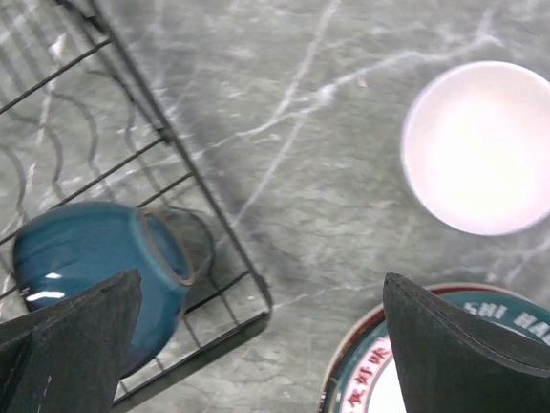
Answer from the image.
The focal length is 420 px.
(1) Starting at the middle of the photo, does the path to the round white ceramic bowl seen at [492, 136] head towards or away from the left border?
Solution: Away from
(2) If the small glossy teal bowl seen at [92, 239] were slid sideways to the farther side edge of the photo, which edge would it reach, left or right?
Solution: Right
